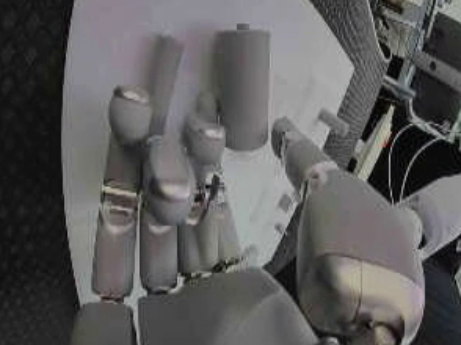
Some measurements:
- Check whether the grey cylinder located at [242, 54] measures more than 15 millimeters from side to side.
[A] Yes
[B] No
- [A]
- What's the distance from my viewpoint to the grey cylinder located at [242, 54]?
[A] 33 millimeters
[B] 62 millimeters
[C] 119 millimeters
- [C]
